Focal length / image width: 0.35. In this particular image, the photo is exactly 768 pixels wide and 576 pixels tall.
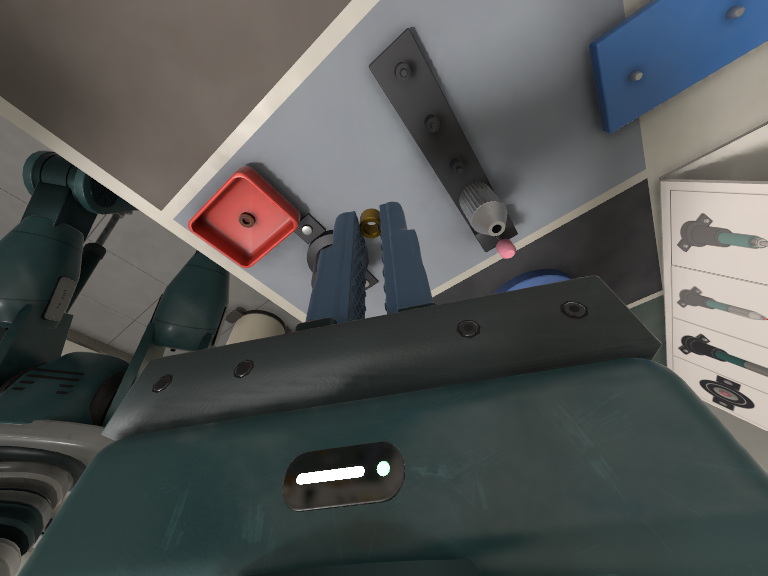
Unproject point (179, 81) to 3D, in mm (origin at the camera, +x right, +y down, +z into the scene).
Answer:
(-136, -137, 194)

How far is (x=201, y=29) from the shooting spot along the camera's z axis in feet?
0.59

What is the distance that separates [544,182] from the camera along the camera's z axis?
10.02 inches

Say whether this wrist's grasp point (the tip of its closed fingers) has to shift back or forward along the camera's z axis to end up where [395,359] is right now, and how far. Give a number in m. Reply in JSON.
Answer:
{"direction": "back", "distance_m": 0.090}

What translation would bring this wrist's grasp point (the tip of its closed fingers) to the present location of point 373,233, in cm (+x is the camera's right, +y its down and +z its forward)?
(0.1, 0.5, -0.3)

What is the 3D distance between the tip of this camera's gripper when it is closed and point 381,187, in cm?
11.3

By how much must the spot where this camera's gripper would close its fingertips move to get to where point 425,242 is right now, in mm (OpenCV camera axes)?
(47, -12, 138)

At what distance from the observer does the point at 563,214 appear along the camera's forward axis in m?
0.28

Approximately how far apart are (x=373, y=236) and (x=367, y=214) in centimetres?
1.1

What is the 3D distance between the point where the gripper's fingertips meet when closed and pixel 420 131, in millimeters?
111

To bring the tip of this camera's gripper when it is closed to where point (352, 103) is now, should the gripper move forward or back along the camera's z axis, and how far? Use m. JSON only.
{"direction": "forward", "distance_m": 0.059}

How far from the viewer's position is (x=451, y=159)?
230 millimetres

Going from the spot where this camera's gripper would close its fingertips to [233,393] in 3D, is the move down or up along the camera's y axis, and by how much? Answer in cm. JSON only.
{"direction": "down", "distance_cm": 5.5}

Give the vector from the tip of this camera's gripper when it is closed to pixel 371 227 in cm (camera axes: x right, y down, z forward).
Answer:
(0.0, 0.1, 0.2)

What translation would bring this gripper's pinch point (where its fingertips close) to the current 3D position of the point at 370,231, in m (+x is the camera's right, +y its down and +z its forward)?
(-0.001, 0.004, -0.001)

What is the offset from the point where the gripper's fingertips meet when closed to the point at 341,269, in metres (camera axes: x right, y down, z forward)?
(-0.010, 0.025, -0.041)

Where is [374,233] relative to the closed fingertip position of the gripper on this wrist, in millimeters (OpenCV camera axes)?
(1, 5, -3)

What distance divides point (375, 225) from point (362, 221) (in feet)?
0.04

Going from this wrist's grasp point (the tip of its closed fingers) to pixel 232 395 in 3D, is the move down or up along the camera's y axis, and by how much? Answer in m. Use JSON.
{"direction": "down", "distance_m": 0.055}
